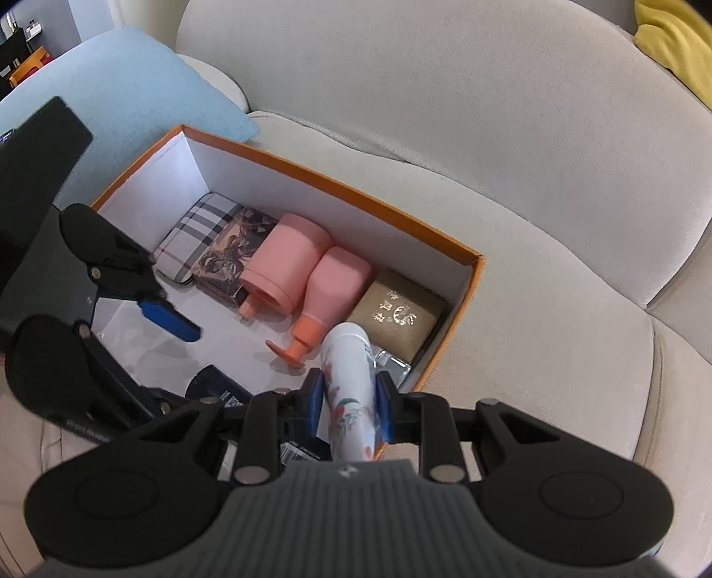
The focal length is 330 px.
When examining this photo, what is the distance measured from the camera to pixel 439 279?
23.5cm

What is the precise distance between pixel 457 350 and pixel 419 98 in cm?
31.1

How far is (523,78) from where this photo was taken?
0.282 metres

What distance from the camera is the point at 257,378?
26.0 cm

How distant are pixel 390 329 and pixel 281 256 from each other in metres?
0.099

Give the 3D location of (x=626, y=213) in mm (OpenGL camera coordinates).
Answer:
(324, 99, -296)

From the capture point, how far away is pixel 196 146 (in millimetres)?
282

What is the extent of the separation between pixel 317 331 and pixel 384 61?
13.75 inches

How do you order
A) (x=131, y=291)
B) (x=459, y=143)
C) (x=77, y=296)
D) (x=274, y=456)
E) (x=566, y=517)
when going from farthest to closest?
(x=459, y=143)
(x=131, y=291)
(x=77, y=296)
(x=274, y=456)
(x=566, y=517)

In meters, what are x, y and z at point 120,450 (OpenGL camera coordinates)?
(-0.050, -0.033, -0.054)

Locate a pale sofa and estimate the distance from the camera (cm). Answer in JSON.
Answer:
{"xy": [489, 133], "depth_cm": 34.7}

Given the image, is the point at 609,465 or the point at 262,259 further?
the point at 262,259

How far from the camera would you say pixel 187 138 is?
27.8cm

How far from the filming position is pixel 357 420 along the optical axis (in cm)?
11.5

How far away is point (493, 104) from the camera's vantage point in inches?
12.64

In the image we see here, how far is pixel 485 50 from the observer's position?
283 mm

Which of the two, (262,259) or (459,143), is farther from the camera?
(459,143)

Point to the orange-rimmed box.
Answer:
[309,175]

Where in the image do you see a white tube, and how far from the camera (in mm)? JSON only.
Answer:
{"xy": [349, 391], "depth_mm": 123}

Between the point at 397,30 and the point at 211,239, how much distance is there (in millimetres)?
334
